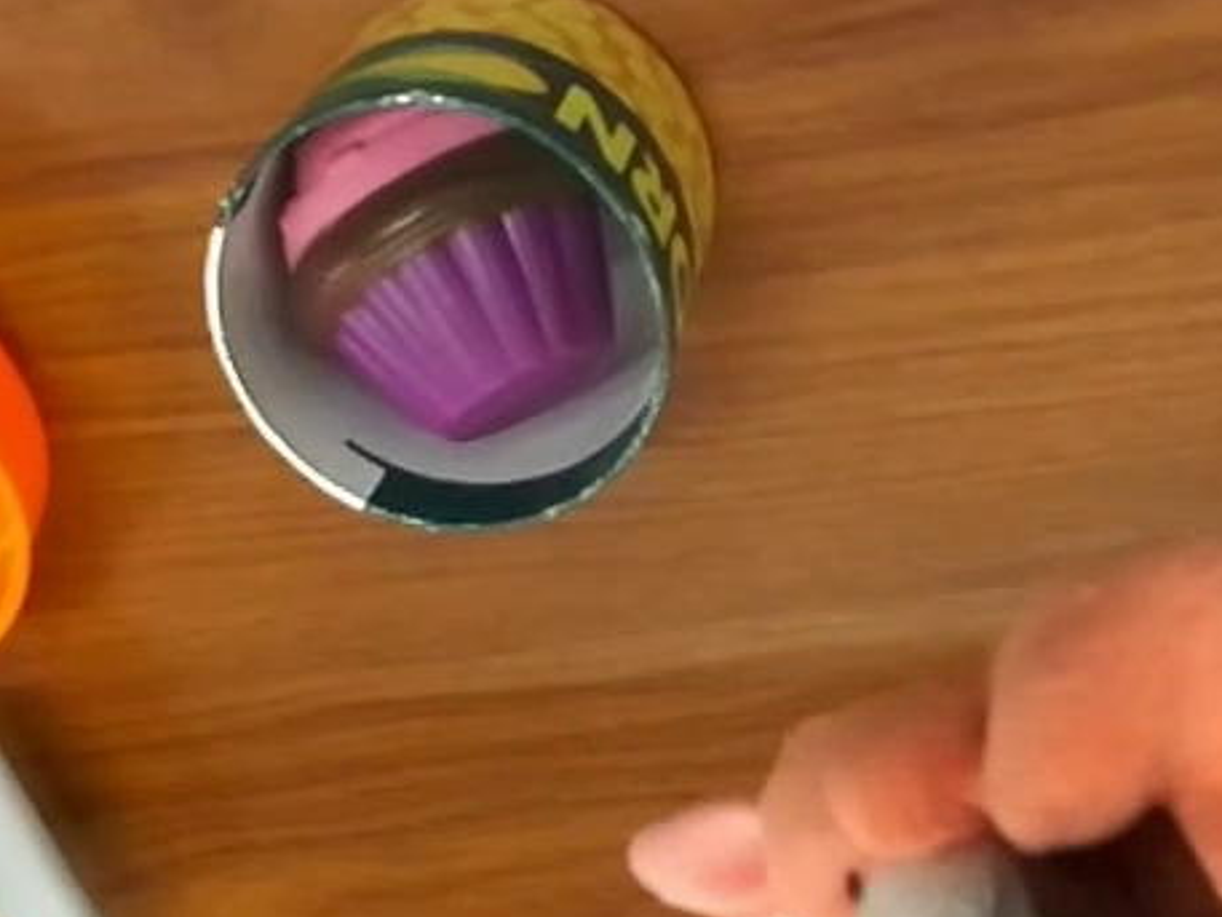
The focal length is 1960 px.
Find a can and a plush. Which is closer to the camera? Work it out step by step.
Can: at (501, 46), depth ~ 26.6 cm
Plush: at (1177, 688), depth ~ 16.5 cm
Depths: 16.5 < 26.6
Closer: plush
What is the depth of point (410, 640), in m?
0.366
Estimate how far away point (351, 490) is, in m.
0.285
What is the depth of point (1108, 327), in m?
0.315
